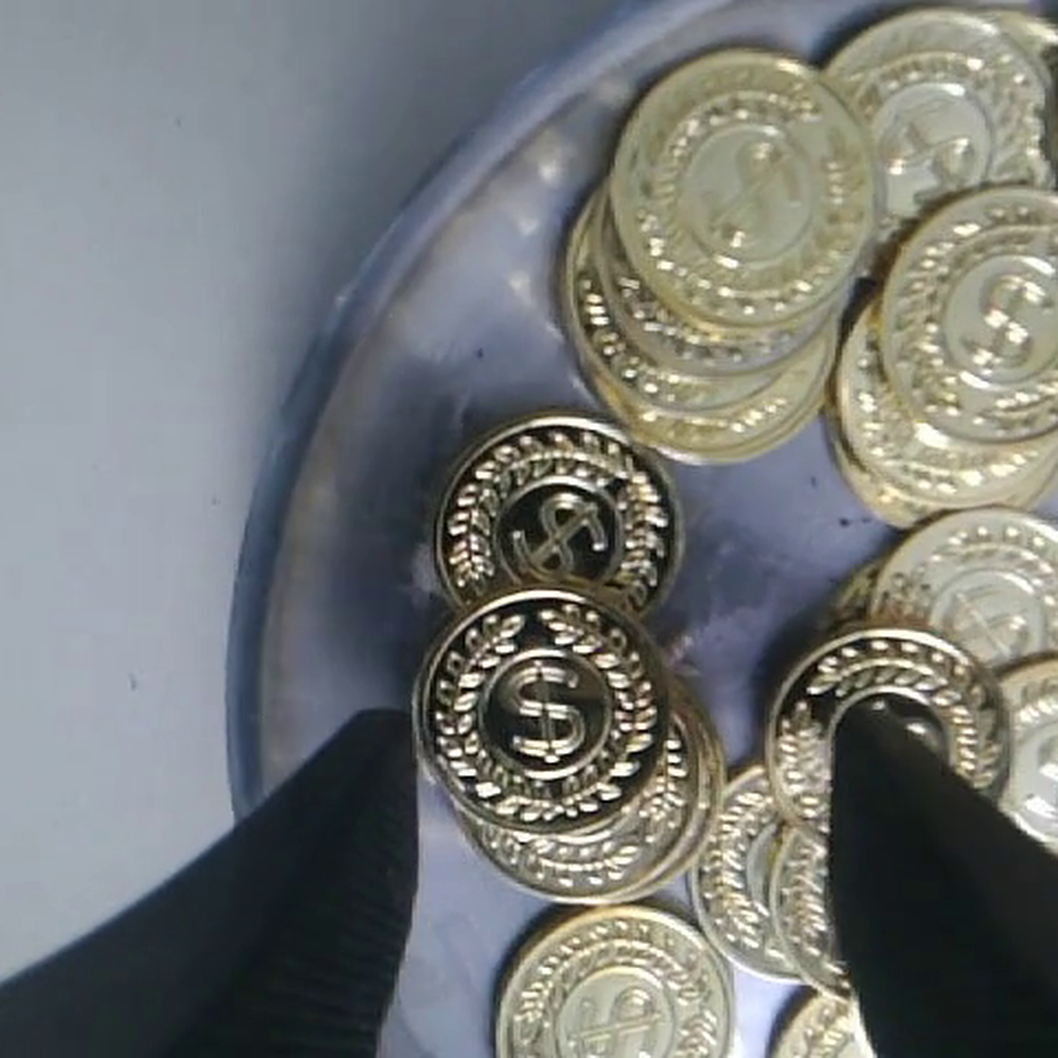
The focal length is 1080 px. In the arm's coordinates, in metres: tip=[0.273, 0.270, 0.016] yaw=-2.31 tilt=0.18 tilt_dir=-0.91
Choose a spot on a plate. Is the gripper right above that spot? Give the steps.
Plate: at (441, 342)
Spot straight below the gripper: (622, 717)
Offset right in the picture ~ -0.023 m
Offset up in the picture ~ 0.046 m
Picture right, in the arm's axes = (cos(yaw), sin(yaw)) = (cos(-2.31), sin(-2.31)) = (-0.674, -0.739)
Picture up, in the arm's axes = (-sin(yaw), cos(yaw)) = (0.739, -0.674)
Move = offset right * picture right + offset up * picture up = -0.023 * (-0.674, -0.739) + 0.046 * (0.739, -0.674) = (0.049, -0.014) m
New position = tip + move = (0.273, 0.270) + (0.049, -0.014) = (0.322, 0.256) m
Length of the move = sqrt(0.049**2 + (-0.014)**2) = 0.051 m
Lined up (within 0.02 m)? 0.051 >= 0.02, so no
